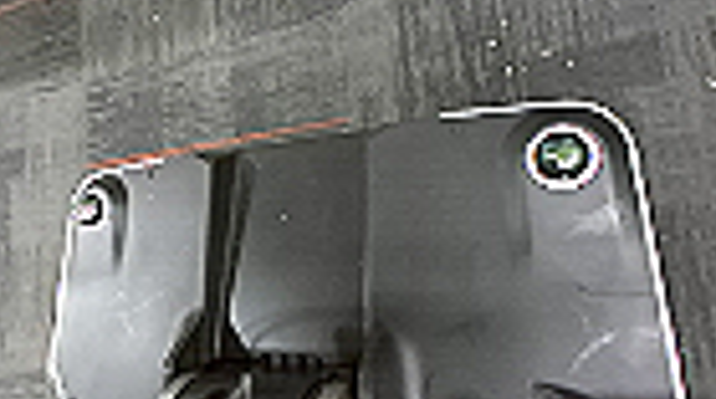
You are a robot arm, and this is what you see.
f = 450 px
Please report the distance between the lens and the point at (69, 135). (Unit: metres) 0.95 metres
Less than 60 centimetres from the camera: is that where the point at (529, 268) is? yep
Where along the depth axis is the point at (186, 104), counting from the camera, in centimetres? 85 centimetres
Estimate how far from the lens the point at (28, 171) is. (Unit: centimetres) 98 centimetres
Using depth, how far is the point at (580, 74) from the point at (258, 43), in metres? 0.54 metres
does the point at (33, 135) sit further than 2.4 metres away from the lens nope
